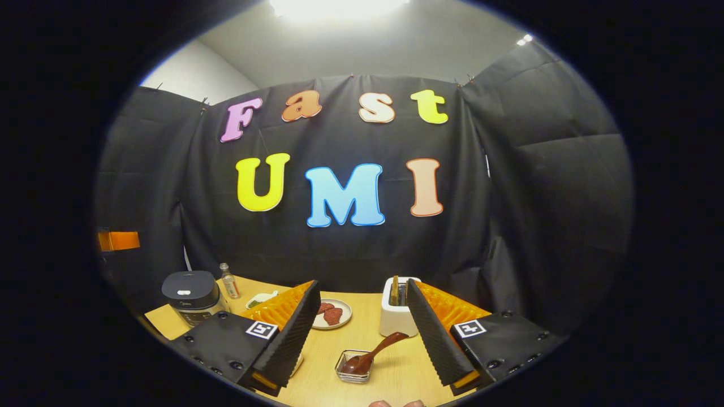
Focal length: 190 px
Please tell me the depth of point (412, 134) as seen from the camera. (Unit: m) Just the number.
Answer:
0.786
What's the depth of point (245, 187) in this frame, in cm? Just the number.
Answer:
74.8
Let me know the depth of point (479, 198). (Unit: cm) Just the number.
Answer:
76.4
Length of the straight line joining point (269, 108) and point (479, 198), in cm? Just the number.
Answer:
123.7
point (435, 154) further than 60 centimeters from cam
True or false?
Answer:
True
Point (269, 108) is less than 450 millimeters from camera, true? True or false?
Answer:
False
